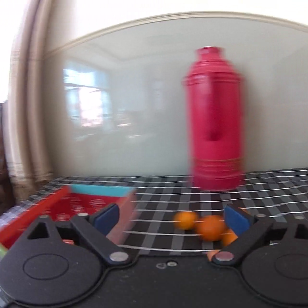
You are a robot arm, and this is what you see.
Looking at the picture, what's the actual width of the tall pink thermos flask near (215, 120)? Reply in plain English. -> The true width of the tall pink thermos flask near (215, 120) is 13.1 centimetres.
